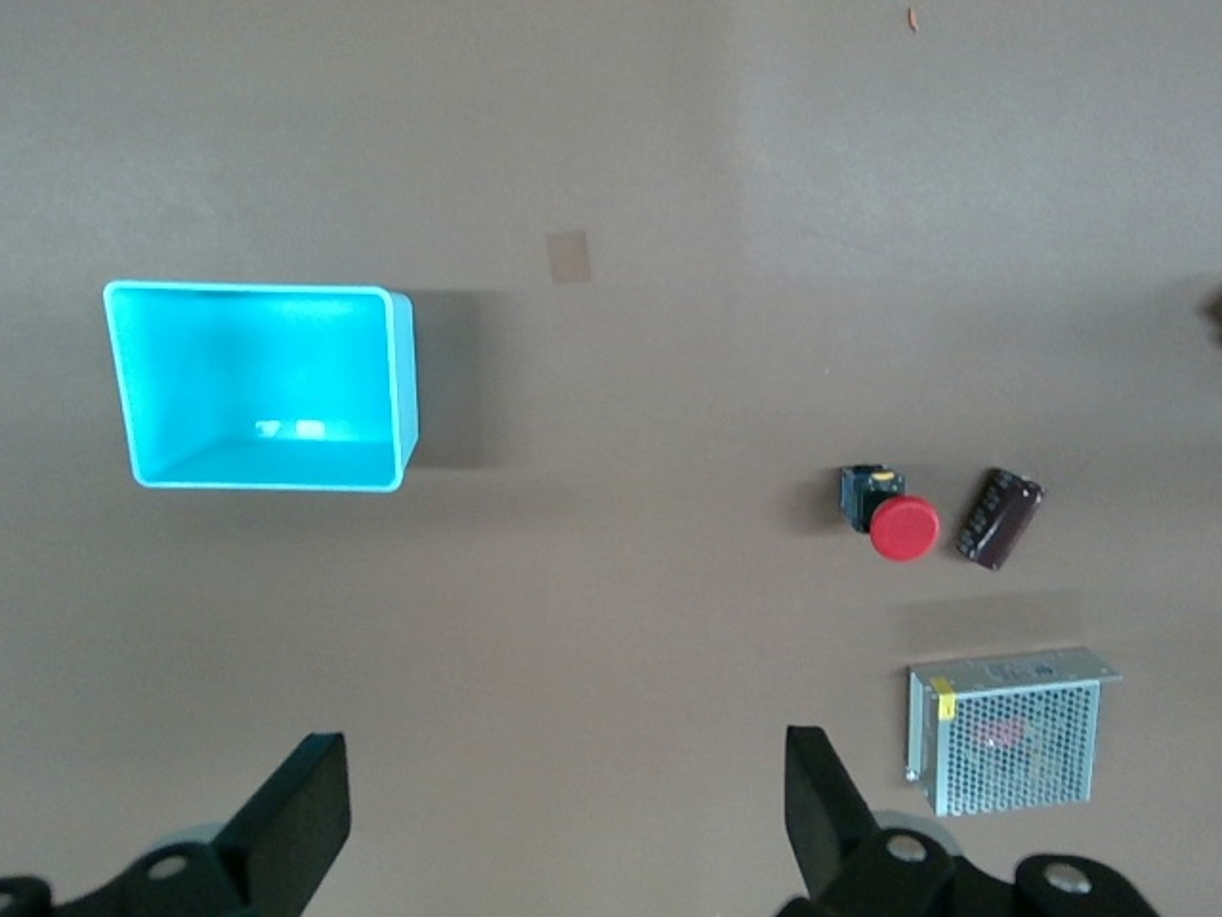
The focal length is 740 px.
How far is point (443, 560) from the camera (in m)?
0.486
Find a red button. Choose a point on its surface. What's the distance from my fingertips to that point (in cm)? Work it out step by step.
Where the fingertips would meet: pixel (570, 746), depth ≈ 16.4 cm
Red button: pixel (905, 524), depth ≈ 40.8 cm
Forward = object depth - fingertip depth = 40.8 - 16.4 = 24.4 cm
Right of the fingertips ≈ 17.0 cm
Down from the fingertips ≈ -3.0 cm
Distance = sqrt(forward^2 + right^2 + down^2) = sqrt(24.4^2 + 17.0^2 + (-3.0)^2) = 29.9 cm
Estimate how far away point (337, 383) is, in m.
0.451
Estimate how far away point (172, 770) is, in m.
0.525
